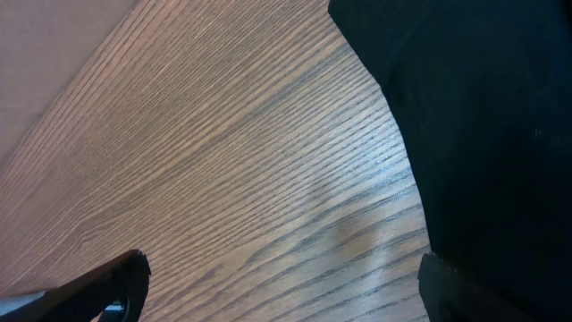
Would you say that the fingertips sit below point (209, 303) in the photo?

no

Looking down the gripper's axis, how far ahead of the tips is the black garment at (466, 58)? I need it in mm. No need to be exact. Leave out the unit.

74

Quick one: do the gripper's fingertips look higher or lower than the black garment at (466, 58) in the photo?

lower

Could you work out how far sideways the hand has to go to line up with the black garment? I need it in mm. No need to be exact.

87 right

